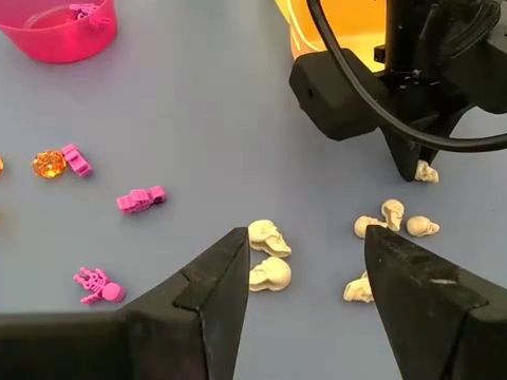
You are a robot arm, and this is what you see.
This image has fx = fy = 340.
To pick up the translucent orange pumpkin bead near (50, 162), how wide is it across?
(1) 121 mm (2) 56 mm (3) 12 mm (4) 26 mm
(4) 26 mm
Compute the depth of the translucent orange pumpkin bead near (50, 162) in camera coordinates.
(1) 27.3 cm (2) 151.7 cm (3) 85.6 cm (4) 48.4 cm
(1) 27.3 cm
